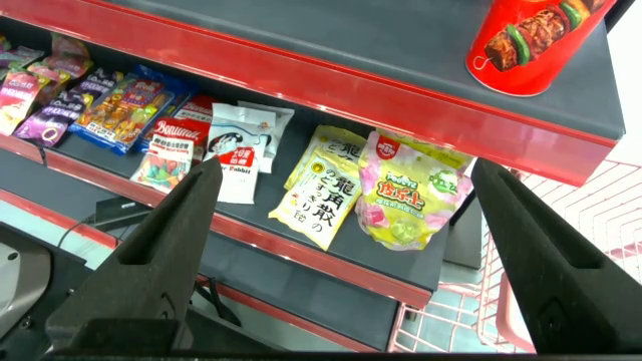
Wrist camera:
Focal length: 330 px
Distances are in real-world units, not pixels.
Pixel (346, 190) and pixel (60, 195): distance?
~1.161 metres
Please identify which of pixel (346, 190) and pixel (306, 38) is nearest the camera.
pixel (306, 38)
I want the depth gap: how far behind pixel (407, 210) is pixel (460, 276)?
~0.618 metres
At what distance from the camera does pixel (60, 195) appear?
~1.213 metres
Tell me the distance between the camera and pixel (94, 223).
~1.141 metres
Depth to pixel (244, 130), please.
~0.701 metres
